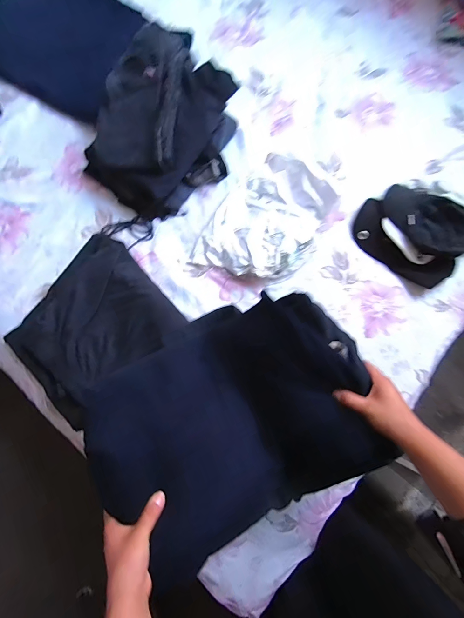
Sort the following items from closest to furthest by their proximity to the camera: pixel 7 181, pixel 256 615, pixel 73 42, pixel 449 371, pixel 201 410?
pixel 201 410 → pixel 256 615 → pixel 7 181 → pixel 73 42 → pixel 449 371

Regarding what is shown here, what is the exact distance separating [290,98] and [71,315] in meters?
0.860

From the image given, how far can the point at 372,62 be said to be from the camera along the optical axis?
0.916 m

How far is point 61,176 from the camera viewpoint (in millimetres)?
758

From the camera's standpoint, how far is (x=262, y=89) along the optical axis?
0.832m

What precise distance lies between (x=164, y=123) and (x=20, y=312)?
1.794ft

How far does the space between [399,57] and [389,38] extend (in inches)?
2.81

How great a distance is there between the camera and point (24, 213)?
2.431 feet

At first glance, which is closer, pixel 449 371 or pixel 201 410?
pixel 201 410

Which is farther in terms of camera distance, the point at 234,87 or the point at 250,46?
the point at 250,46

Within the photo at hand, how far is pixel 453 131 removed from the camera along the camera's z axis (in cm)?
87.4

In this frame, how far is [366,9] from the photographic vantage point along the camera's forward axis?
92.3 cm

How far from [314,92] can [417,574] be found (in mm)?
1182

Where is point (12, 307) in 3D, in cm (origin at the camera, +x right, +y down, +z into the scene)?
(-51.8, -0.3, 67.9)

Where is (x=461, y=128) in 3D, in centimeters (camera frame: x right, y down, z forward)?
(69.7, -54.8, 87.0)

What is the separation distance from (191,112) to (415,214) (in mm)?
589

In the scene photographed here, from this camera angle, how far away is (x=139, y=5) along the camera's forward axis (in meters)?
0.875

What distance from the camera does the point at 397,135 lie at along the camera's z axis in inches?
33.74

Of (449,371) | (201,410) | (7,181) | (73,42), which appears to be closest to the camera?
(201,410)

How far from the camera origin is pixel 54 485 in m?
1.479

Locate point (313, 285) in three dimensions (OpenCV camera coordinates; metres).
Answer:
(0.202, -0.058, 0.711)

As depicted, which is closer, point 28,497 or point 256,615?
point 256,615

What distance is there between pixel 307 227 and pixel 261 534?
71.2 cm
